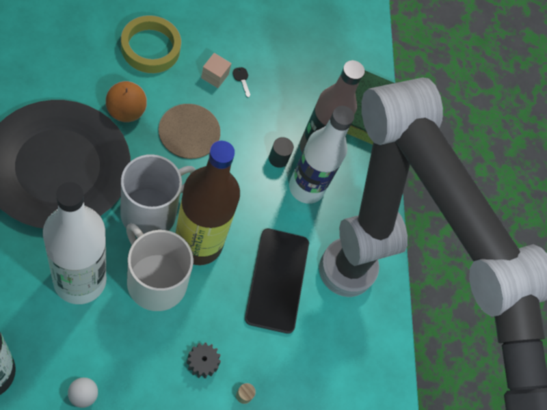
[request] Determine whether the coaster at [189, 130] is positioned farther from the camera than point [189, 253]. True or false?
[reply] true
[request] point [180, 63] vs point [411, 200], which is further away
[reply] point [411, 200]
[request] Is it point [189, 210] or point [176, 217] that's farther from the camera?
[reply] point [176, 217]
